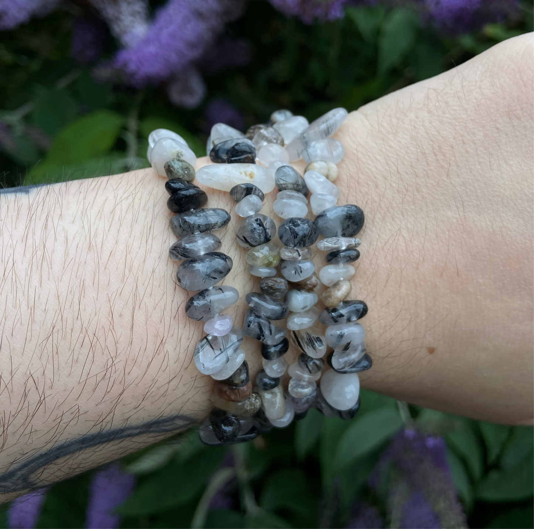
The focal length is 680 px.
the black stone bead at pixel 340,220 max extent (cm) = 1.0
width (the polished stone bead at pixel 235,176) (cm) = 0.6
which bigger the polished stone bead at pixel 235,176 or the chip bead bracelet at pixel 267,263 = chip bead bracelet
